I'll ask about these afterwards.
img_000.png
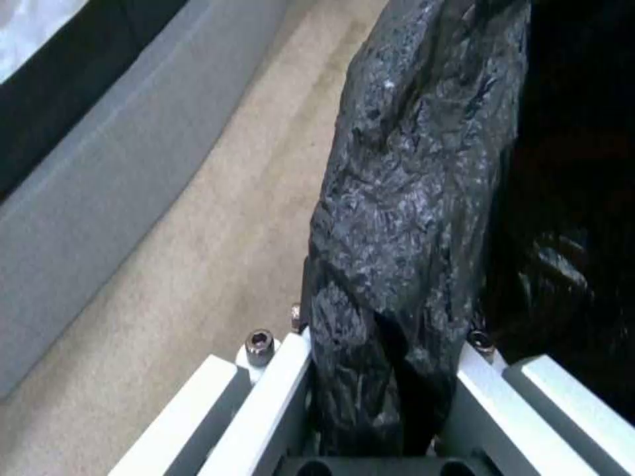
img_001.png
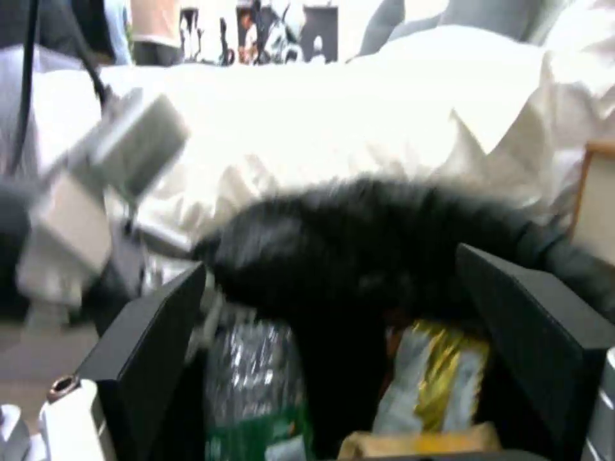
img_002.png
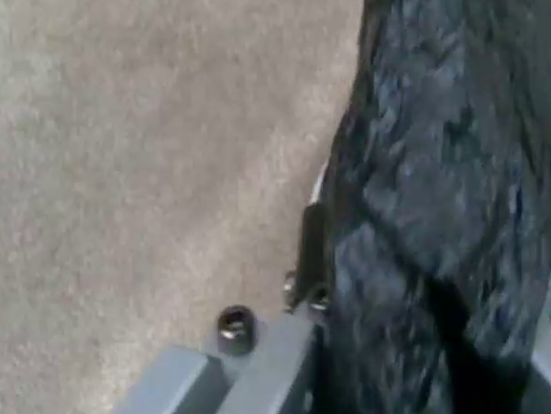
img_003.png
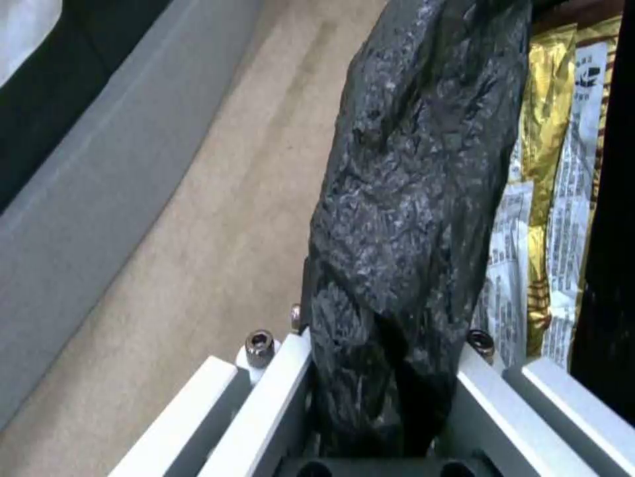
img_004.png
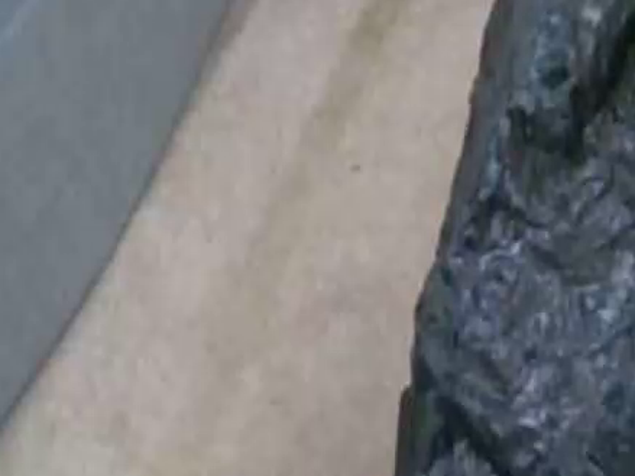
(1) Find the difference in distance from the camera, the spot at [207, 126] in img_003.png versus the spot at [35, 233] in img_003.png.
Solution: ~26.6 centimetres.
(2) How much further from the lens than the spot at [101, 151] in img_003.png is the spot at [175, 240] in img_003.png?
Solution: ~10.6 centimetres.
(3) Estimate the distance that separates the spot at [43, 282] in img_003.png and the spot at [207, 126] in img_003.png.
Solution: ~36.8 centimetres.
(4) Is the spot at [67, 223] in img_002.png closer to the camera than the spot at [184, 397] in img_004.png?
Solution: Yep.
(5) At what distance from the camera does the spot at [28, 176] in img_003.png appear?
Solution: ~42.5 centimetres.
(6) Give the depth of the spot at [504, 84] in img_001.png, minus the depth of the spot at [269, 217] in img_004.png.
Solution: -12.4 centimetres.
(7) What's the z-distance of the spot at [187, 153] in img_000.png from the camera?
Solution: ~61.0 centimetres.
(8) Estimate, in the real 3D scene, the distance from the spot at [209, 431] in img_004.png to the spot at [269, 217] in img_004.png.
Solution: ~16.3 centimetres.
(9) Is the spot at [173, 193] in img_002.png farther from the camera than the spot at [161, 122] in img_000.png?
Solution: Nope.
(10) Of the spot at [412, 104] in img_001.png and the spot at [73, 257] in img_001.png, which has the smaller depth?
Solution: The spot at [73, 257] in img_001.png.
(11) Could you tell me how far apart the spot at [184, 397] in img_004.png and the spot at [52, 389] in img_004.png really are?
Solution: ~11.7 centimetres.
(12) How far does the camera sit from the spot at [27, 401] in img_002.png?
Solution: ~32.4 centimetres.
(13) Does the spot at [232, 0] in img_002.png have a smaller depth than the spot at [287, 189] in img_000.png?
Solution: Yep.
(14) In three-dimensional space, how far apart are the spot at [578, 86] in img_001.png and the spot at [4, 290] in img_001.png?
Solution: ~96.3 centimetres.
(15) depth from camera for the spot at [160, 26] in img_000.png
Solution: ~52.3 centimetres.
